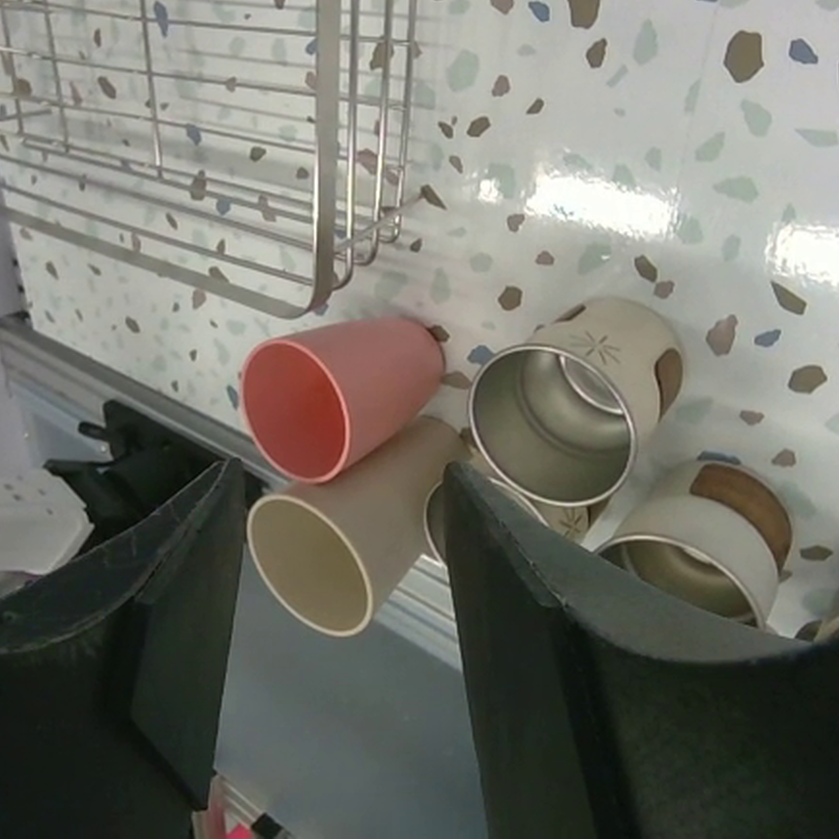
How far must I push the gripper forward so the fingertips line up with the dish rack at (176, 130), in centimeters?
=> Around 38.7 centimeters to go.
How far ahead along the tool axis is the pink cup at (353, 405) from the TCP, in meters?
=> Approx. 0.150 meters.
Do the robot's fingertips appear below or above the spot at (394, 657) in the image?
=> In the image, the robot's fingertips are above the spot at (394, 657).
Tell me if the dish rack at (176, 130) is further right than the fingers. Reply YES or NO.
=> NO
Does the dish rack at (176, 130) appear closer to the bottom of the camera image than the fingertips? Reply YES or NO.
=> NO.
